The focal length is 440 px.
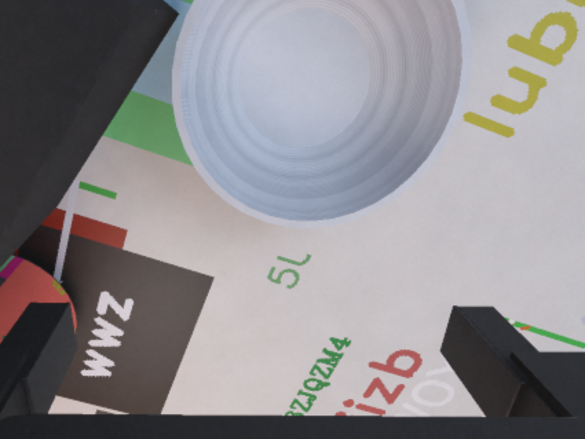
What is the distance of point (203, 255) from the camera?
21.2cm

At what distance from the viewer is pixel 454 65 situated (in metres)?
0.163

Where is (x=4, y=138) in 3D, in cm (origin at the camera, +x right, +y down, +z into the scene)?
(-7.0, -1.9, 9.7)

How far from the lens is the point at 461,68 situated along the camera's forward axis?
0.161 m

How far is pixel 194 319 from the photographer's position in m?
0.226

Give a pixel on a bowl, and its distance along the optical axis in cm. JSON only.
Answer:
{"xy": [321, 72], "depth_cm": 18.3}

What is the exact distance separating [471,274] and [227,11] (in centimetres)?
16.9

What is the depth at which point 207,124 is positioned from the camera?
0.556 feet

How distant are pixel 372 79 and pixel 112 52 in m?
0.117

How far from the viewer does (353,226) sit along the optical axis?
0.217 meters

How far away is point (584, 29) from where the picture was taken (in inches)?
7.77

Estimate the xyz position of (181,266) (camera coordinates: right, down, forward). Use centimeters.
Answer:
(-5.8, 2.4, 21.2)

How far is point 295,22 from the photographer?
0.574 ft
